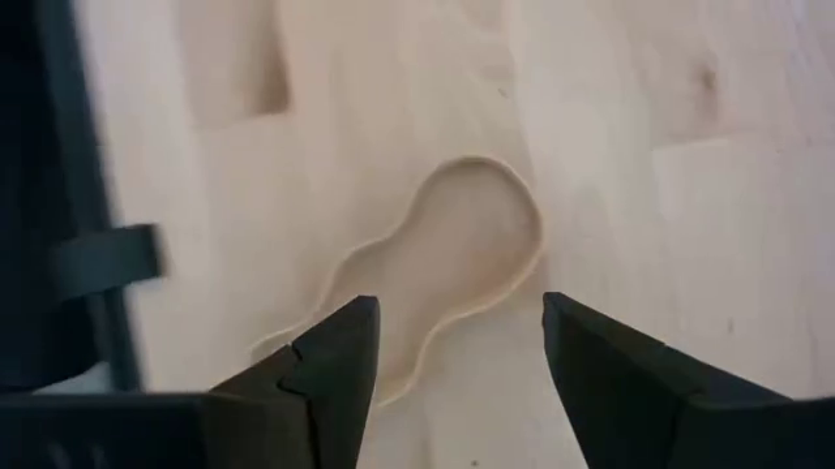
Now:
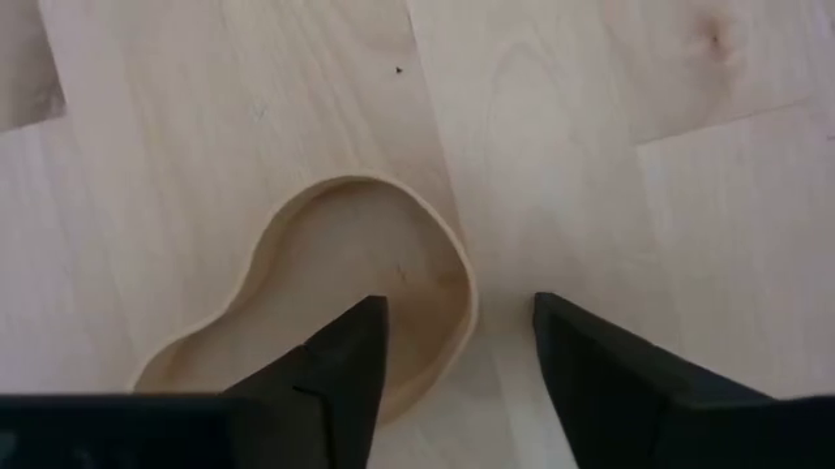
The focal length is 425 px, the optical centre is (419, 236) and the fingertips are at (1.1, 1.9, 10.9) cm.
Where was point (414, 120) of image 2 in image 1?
[510, 126]
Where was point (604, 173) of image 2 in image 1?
[630, 167]
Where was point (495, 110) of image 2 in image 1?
[562, 121]
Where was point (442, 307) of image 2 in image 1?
[519, 241]
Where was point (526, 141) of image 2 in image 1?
[581, 142]
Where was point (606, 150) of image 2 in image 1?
[632, 152]
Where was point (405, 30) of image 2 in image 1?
[506, 63]
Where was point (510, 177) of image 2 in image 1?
[570, 165]
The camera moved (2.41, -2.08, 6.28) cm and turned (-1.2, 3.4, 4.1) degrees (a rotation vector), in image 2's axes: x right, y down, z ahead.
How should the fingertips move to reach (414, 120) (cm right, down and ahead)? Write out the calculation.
In image 1: (510, 126)
Lens distortion: small
Corrected for the turn = (510, 126) rotated by (1.2, -3.4, -4.1) degrees = (476, 112)
Disparity in x = 476 − 414 = 62 px
Pixels from centre = 476 − 419 = 57 px
Depth = (focal length × move right − pixels from centre × move ahead) / disparity = (425 × 2.41 − 57 × 6.28) / 62 = (1024.25 − 357.96) / 62 = 666.29 / 62 = 10.7 cm
Right of the camera = (x − centre x) × depth / focal length = (414 − 419) × 10.7 / 425 = -0.1 cm
Down from the camera = (y − centre y) × depth / focal length = (120 − 236) × 10.7 / 425 = -2.9 cm
Offset = (right, down, depth) − fingertips = (-0.1, -2.9, 10.7) − (1.1, 1.9, 10.9) = (-1.2, -4.8, -0.2) cm
Would the fingertips close on that exact spot? no
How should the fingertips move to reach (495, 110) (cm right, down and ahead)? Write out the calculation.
In image 1: (562, 121)
Lens distortion: small
Corrected for the turn = (562, 121) rotated by (1.2, -3.4, -4.1) degrees = (527, 105)
Disparity in x = 527 − 495 = 32 px
Pixels from centre = 527 − 419 = 108 px
Depth = (focal length × move right − pixels from centre × move ahead) / disparity = (425 × 2.41 − 108 × 6.28) / 32 = (1024.25 − 678.24) / 32 = 346.01 / 32 = 10.8 cm
Right of the camera = (x − centre x) × depth / focal length = (495 − 419) × 10.8 / 425 = 1.9 cm
Down from the camera = (y − centre y) × depth / focal length = (110 − 236) × 10.8 / 425 = -3.2 cm
Offset = (right, down, depth) − fingertips = (1.9, -3.2, 10.8) − (1.1, 1.9, 10.9) = (0.8, -5.1, -0.1) cm
Would the fingertips close on that exact spot? no
